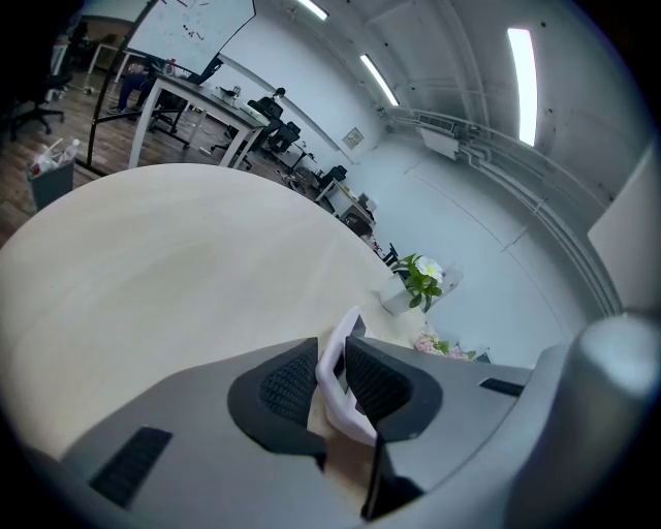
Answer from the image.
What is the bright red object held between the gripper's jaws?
It's not red; it's a pale, whitish object.
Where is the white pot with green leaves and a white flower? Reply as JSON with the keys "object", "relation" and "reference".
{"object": "white pot with green leaves and a white flower", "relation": "on", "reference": "light-coloured table"}
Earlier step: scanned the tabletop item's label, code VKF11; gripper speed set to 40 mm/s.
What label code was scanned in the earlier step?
VKF11
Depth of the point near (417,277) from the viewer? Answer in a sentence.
It's roughly 0.294 meters from the lens.
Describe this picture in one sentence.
A wide-angle view from a gripper holding a pale object at a light round-edged table, with flowers nearby and an office with desks, chairs and a whiteboard behind.
